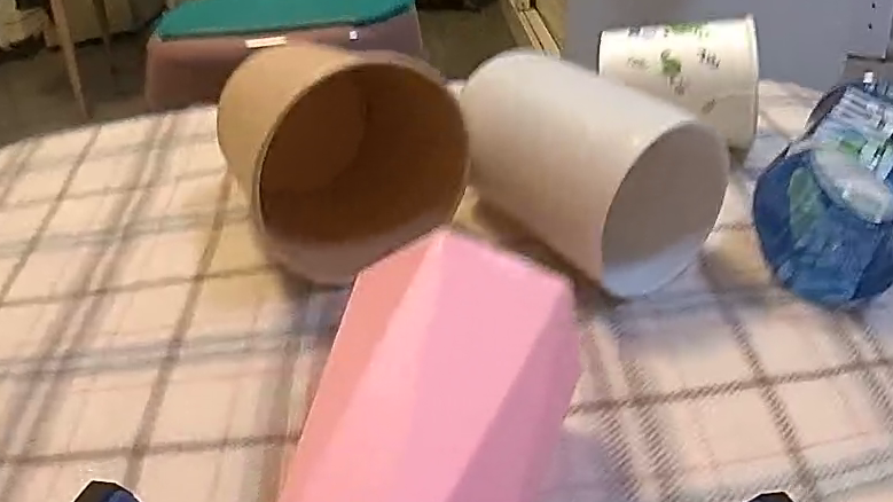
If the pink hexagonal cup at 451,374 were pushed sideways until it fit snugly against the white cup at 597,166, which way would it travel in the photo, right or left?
right
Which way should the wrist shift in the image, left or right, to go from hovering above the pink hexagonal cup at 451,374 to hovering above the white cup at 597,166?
right
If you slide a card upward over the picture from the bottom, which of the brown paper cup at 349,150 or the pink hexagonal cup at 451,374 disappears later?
the brown paper cup
